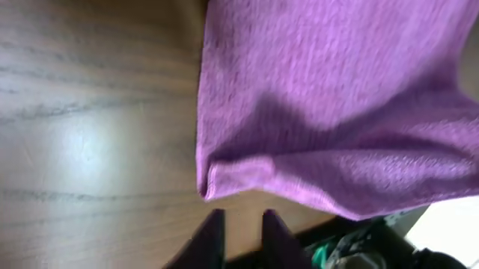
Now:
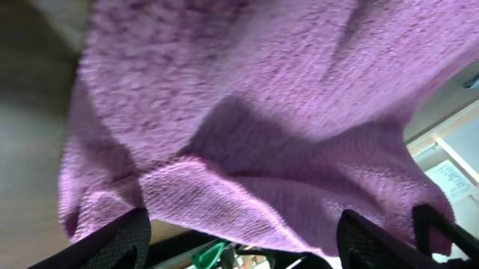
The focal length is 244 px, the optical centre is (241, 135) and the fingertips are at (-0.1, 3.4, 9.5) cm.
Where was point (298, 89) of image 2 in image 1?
[313, 70]
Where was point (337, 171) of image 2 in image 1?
[397, 132]
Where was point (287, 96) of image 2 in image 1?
[308, 76]
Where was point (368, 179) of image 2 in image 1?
[435, 130]
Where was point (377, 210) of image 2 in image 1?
[461, 156]
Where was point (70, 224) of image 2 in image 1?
[202, 191]
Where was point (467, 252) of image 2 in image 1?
out of view
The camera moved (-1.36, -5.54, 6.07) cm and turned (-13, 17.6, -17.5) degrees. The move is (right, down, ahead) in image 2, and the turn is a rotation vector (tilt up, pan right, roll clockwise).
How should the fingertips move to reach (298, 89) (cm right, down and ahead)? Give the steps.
Same point in image 1: (313, 70)
Lens distortion: small
Corrected for the turn = (313, 70) rotated by (13, -17.6, 17.5) degrees = (264, 27)
Parallax in y = 27 - 89 = -62 px
Pixels from centre = 27 - 135 = -108 px
Depth = (focal length × move down - pixels from centre × move ahead) / parallax = (244 × (-5.54) - (-108) × 6.07) / (-62) = (-1351.76 - (-655.56)) / (-62) = -696.2 / (-62) = 11.2 cm
Right of the camera = (x - centre x) × depth / focal length = (298 - 241) × 11.2 / 244 = 2.6 cm
Down from the camera = (y - centre y) × depth / focal length = (89 - 135) × 11.2 / 244 = -2.1 cm
From the fingertips = (right, down, depth) - fingertips = (2.6, -2.1, 11.2) - (-0.1, 3.4, 9.5) = (2.7, -5.5, 1.7) cm
If I closed now, would that point be between the fingertips? no
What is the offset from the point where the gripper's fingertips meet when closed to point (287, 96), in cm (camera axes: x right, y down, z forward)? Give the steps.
Same point in image 1: (308, 76)
Lens distortion: small
Corrected for the turn = (308, 76) rotated by (13, -17.6, 17.5) degrees = (258, 31)
Parallax in y = 31 - 96 = -65 px
Pixels from centre = 31 - 135 = -104 px
Depth = (focal length × move down - pixels from centre × move ahead) / parallax = (244 × (-5.54) - (-104) × 6.07) / (-65) = (-1351.76 - (-631.28)) / (-65) = -720.48 / (-65) = 11.1 cm
Right of the camera = (x - centre x) × depth / focal length = (287 - 241) × 11.1 / 244 = 2.1 cm
Down from the camera = (y - centre y) × depth / focal length = (96 - 135) × 11.1 / 244 = -1.8 cm
From the fingertips = (right, down, depth) - fingertips = (2.1, -1.8, 11.1) - (-0.1, 3.4, 9.5) = (2.2, -5.2, 1.6) cm
If I closed now, would that point be between the fingertips? no
